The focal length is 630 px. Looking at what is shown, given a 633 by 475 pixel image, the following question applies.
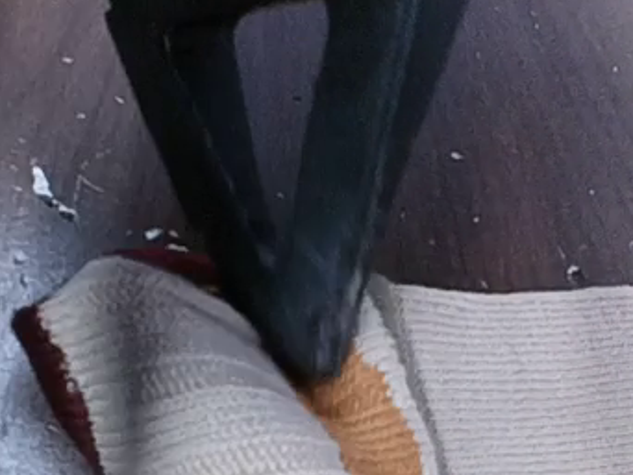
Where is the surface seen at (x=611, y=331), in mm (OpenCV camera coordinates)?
(68, 20, 133)

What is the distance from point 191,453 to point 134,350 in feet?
0.056

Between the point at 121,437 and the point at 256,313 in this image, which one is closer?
the point at 121,437

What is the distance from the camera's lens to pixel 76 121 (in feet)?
0.475

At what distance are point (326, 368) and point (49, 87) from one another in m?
0.106

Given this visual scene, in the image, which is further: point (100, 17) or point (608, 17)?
point (608, 17)

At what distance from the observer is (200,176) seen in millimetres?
103

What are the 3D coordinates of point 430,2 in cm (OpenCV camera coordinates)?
(1.4, -3.0, 7.5)

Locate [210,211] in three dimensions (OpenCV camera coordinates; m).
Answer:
(-0.018, -0.004, 0.103)

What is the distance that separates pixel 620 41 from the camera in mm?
189

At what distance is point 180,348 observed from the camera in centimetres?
8.2

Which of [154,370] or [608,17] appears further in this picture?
[608,17]

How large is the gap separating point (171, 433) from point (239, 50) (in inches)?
4.50

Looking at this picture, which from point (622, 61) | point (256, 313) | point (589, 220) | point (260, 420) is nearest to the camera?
point (260, 420)

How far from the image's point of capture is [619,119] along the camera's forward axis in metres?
0.169

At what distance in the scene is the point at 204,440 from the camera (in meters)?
0.073

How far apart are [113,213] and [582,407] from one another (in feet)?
0.361

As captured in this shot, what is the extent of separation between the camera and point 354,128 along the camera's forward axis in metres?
0.082

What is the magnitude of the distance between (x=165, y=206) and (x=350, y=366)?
60 mm

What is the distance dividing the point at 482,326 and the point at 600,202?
2.10 inches

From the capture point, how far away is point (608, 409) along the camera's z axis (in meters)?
0.123

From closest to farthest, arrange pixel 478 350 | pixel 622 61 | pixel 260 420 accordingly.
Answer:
pixel 260 420, pixel 478 350, pixel 622 61

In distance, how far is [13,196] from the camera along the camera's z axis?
13.3cm
